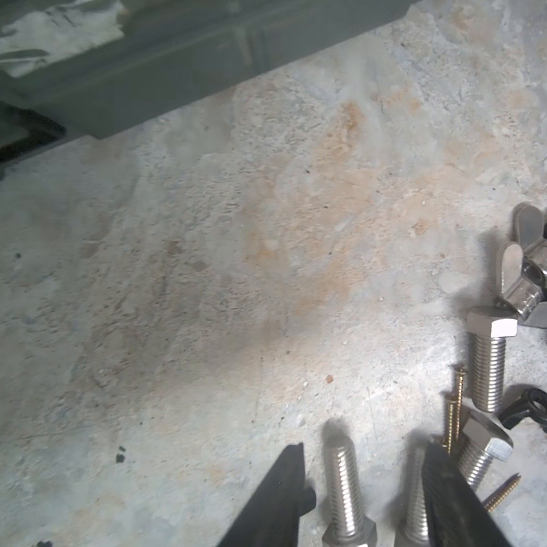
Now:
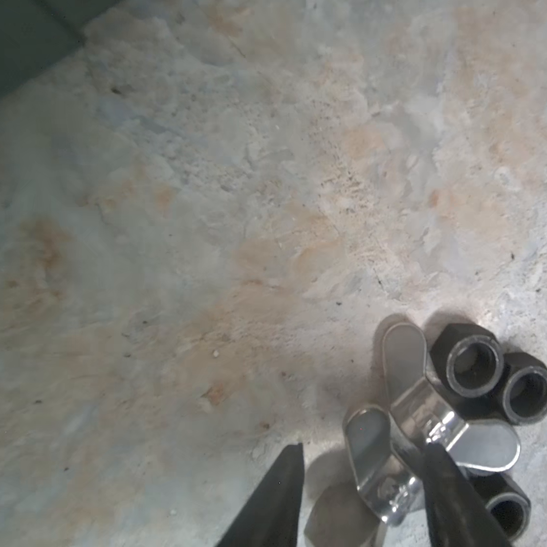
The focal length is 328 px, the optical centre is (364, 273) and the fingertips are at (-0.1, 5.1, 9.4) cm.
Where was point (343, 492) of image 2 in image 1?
[482, 309]
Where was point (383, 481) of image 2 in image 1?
[518, 290]
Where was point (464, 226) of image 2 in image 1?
out of view
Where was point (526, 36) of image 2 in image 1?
out of view
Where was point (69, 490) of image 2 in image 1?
[328, 267]
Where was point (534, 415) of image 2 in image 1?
out of view
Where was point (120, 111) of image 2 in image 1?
[403, 55]
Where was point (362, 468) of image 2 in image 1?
[507, 277]
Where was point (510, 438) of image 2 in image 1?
out of view
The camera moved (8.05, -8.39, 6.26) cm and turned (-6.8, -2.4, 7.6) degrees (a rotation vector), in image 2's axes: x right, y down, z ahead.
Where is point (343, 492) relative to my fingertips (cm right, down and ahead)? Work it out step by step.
Match in image 1: (482, 309)
Lens distortion: small
Without the rotation = (482, 309) rotated by (6.8, 2.4, -7.6) degrees = (499, 253)
Disparity in y = 253 - 492 = -239 px
Pixels from centre = 253 - 273 = -20 px
Depth = (focal length × move down - pixels from centre × move ahead) / disparity = (328 × (-8.39) - (-20) × 6.26) / (-239) = (-2751.92 - (-125.2)) / (-239) = -2626.72 / (-239) = 11.0 cm
Right of the camera ≈ -0.7 cm
Down from the camera ≈ 6.9 cm
Offset = (right, down, depth) - fingertips = (-0.7, 6.9, 11.0) - (-0.1, 5.1, 9.4) = (-0.6, 1.8, 1.6) cm
If I closed now, would that point be between the fingertips? no
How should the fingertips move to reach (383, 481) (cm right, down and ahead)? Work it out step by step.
Match in image 1: (518, 290)
Lens distortion: small
Without the rotation = (518, 290) rotated by (6.8, 2.4, -7.6) degrees = (534, 229)
Disparity in y = 229 - 481 = -252 px
Pixels from centre = 229 - 273 = -44 px
Depth = (focal length × move down - pixels from centre × move ahead) / disparity = (328 × (-8.39) - (-44) × 6.26) / (-252) = (-2751.92 - (-275.44)) / (-252) = -2476.48 / (-252) = 9.8 cm
Right of the camera ≈ 0.6 cm
Down from the camera ≈ 5.8 cm
Offset = (right, down, depth) - fingertips = (0.6, 5.8, 9.8) - (-0.1, 5.1, 9.4) = (0.7, 0.7, 0.4) cm
If I closed now, would that point be between the fingertips? yes
